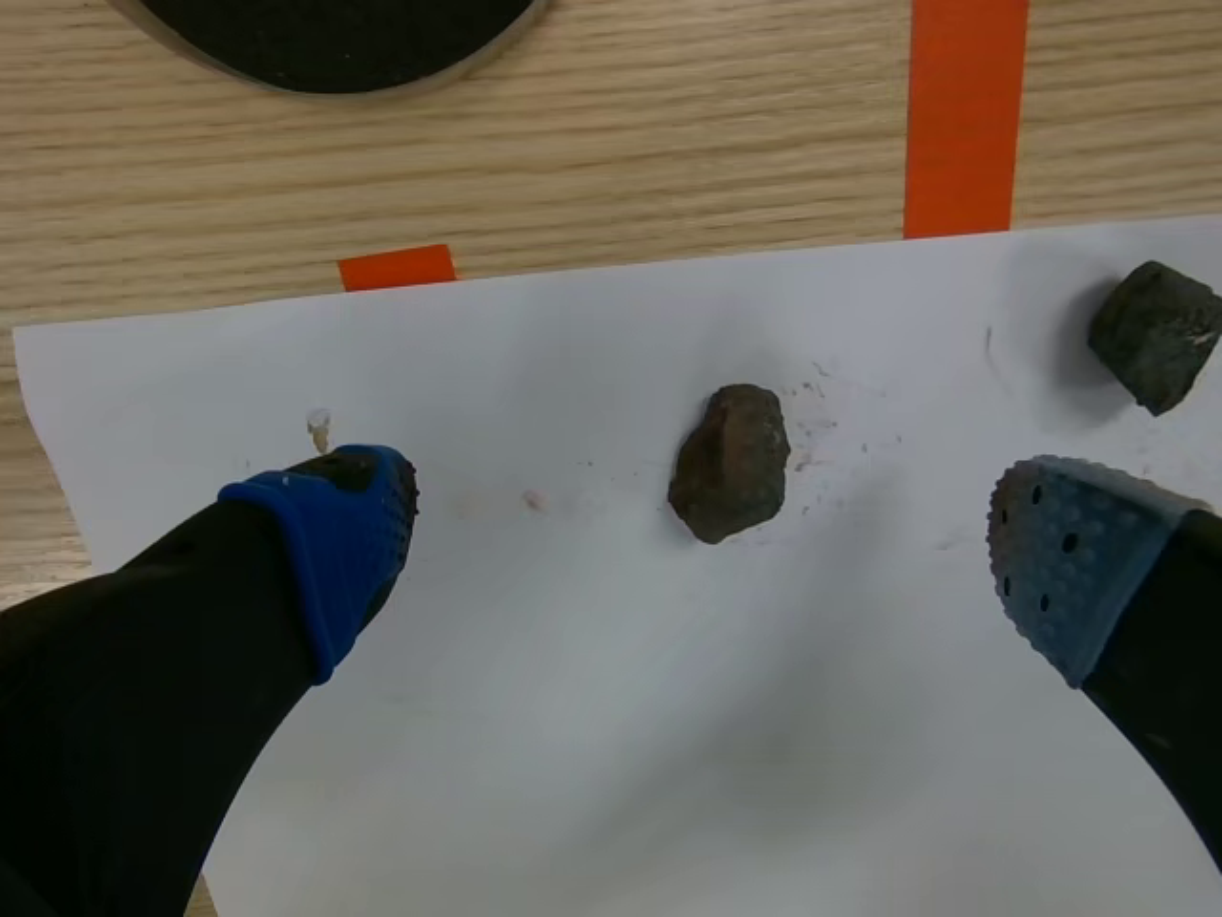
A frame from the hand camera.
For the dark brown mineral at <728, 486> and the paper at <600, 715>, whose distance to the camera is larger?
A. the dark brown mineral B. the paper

B

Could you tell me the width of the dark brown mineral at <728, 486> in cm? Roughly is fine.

2 centimetres

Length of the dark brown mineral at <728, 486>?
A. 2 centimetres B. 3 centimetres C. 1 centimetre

B

